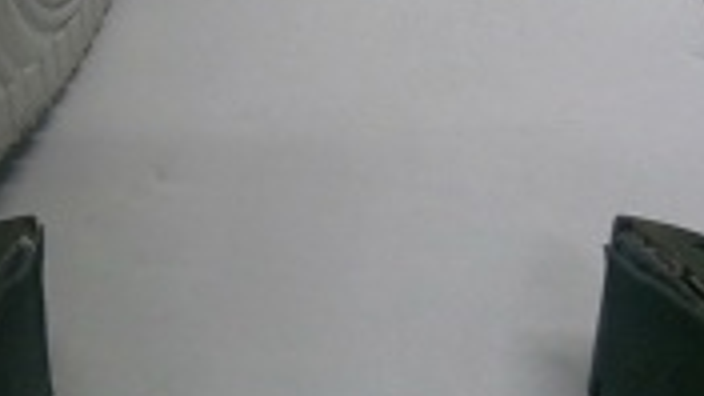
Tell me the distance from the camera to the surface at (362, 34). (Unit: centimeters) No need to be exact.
15
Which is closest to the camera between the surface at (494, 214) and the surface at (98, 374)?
surface at (98, 374)
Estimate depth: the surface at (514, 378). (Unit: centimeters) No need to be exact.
12
